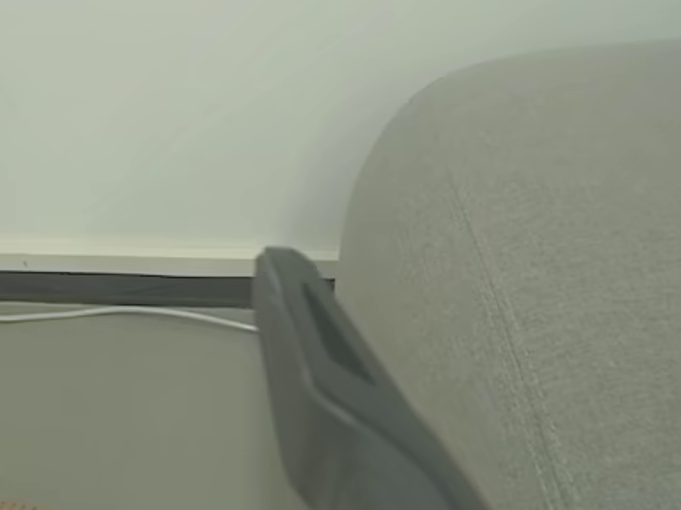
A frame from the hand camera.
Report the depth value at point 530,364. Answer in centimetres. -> 33.3 cm.
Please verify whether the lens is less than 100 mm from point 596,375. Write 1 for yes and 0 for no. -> 0
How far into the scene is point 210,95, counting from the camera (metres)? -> 0.698 m.
